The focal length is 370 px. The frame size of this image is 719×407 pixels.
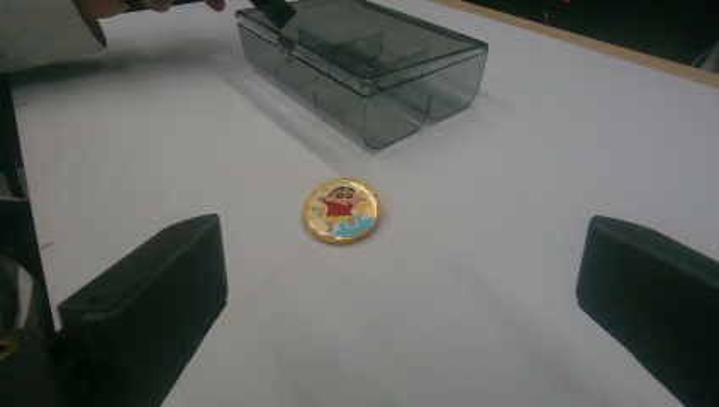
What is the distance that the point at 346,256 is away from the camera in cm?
19.1

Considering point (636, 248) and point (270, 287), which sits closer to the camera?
point (636, 248)

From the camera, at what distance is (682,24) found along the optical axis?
136.4 centimetres

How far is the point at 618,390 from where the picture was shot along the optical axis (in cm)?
14.3

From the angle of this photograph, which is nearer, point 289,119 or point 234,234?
point 234,234

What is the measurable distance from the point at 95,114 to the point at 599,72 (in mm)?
458

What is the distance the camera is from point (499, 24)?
0.46m

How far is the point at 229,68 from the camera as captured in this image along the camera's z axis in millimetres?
363

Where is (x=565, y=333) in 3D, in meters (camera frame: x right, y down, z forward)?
(0.090, 0.057, 0.160)

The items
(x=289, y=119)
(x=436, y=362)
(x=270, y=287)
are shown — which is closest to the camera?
(x=436, y=362)

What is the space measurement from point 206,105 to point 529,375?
296 millimetres

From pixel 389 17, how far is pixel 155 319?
0.34m

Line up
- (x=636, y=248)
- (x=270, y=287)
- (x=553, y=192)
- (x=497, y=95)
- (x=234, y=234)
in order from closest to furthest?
(x=636, y=248) < (x=270, y=287) < (x=234, y=234) < (x=553, y=192) < (x=497, y=95)

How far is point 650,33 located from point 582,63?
1.51m

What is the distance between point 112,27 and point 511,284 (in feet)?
1.74

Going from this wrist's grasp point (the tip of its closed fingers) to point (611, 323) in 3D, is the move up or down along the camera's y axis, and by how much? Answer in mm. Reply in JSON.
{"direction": "down", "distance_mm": 20}

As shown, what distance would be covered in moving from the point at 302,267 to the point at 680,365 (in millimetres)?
147

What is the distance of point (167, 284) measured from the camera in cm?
6.5

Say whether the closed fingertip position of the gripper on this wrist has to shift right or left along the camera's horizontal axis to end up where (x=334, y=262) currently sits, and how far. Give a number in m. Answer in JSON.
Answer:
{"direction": "left", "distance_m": 0.021}

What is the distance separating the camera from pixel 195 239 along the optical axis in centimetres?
7.4

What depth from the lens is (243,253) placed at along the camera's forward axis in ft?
0.63

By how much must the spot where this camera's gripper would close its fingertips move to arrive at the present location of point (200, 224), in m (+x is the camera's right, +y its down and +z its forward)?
(-0.043, -0.002, -0.033)

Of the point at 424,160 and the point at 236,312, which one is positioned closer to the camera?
the point at 236,312

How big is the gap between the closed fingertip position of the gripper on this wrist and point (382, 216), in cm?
10.0

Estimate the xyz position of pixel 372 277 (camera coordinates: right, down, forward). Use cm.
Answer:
(0.6, 3.6, 18.2)

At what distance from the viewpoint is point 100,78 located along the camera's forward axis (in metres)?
0.35

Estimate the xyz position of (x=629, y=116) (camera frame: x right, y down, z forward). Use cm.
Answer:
(22.1, -7.1, 29.9)
